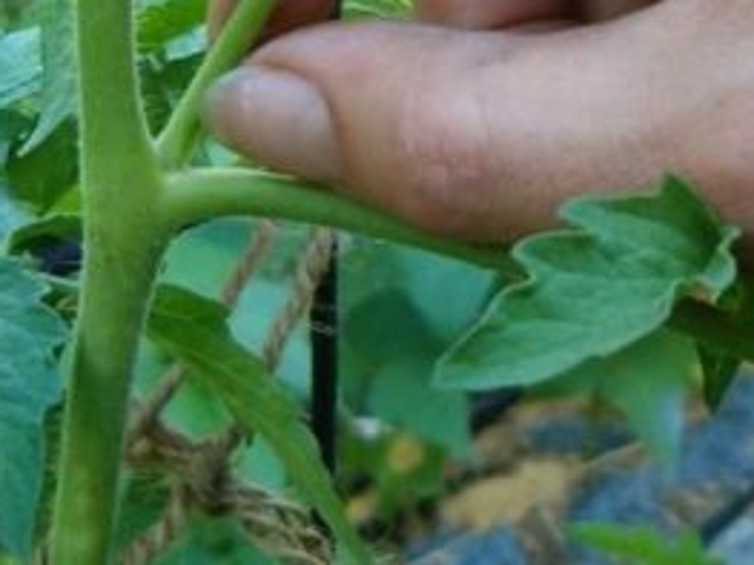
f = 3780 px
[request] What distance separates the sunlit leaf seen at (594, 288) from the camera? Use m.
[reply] About 0.402 m.
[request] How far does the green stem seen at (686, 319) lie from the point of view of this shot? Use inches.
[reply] Roughly 17.3 in from the viewpoint.
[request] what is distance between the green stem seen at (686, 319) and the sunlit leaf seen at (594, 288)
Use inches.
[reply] About 1.6 in, straight-line.
